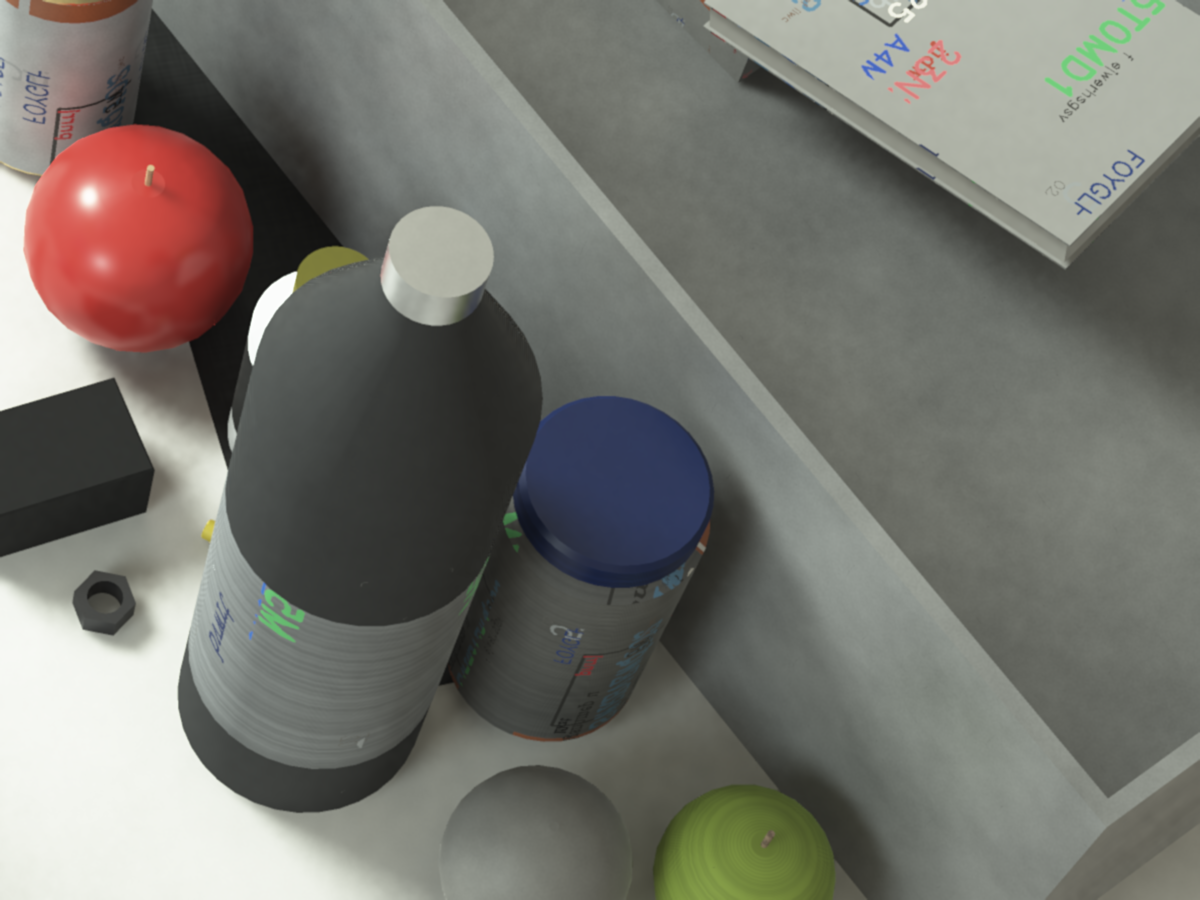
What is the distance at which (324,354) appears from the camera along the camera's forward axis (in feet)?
3.43

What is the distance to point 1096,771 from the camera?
1.33m

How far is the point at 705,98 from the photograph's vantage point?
1.44 metres

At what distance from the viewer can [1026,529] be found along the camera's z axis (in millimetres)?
1373

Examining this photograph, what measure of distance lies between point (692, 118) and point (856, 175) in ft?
0.23

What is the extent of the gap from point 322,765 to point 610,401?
0.524 feet

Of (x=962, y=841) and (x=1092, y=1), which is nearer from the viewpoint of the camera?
(x=962, y=841)

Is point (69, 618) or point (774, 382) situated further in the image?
point (774, 382)

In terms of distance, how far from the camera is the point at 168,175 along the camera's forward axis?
128.4cm

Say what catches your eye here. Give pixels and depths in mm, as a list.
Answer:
- bottle (357, 517): 1065 mm
- nut (108, 587): 1282 mm

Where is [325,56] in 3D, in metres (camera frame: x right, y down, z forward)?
(-0.100, -0.143, 1.306)

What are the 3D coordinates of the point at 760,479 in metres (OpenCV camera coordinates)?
(0.054, 0.010, 1.200)

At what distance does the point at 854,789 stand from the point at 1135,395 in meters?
0.24

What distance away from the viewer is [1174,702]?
1.35m

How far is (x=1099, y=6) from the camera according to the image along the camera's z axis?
139.1 centimetres

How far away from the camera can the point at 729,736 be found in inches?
51.58

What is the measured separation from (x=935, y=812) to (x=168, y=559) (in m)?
0.29

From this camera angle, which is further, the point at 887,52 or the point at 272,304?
the point at 887,52
